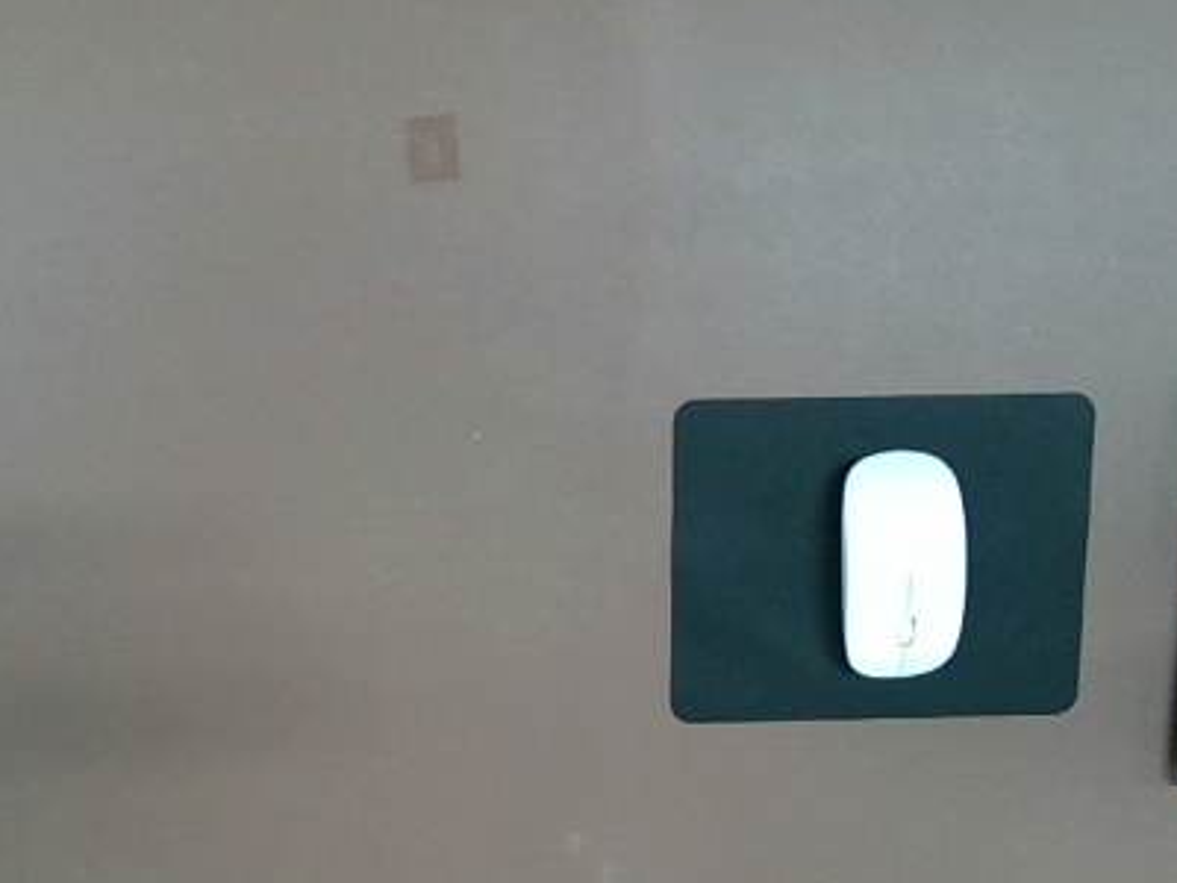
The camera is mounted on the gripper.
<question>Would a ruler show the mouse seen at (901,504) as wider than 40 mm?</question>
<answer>yes</answer>
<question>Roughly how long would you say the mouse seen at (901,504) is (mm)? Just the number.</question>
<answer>109</answer>
